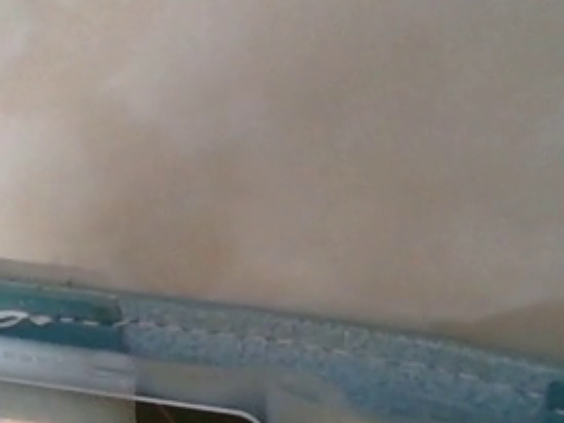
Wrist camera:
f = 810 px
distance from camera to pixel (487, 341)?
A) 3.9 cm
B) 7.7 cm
B)
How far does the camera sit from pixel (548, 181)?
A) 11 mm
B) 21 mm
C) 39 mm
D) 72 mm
D)
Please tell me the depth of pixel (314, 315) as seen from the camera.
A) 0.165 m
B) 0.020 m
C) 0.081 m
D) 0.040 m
C)
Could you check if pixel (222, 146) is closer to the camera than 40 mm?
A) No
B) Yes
A)
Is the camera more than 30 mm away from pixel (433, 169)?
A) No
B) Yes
B)
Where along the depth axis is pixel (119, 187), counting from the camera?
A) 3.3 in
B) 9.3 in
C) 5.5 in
A)
